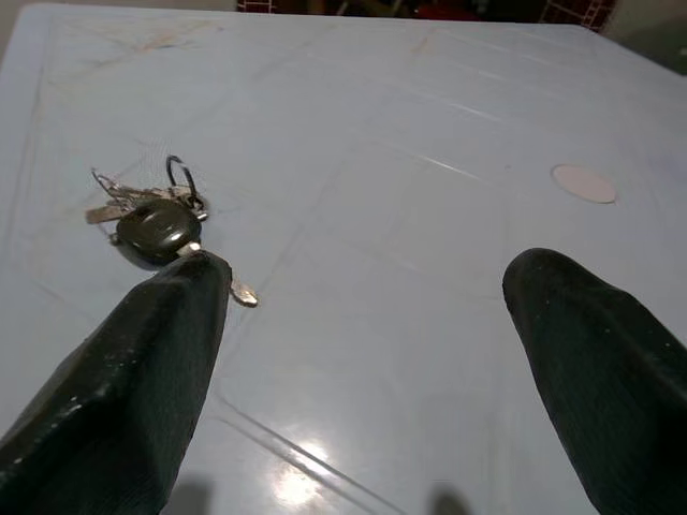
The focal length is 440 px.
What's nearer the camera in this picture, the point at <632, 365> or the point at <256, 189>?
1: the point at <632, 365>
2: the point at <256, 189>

1

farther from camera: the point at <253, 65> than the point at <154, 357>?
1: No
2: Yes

2

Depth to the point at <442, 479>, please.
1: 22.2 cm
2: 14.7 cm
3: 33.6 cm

2

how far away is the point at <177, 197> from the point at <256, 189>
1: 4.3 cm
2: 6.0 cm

1

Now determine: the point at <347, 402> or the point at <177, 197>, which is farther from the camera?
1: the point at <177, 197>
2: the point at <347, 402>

1

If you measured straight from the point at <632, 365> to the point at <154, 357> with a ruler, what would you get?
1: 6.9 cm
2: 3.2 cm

1

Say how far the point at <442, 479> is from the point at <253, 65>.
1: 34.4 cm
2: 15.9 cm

1

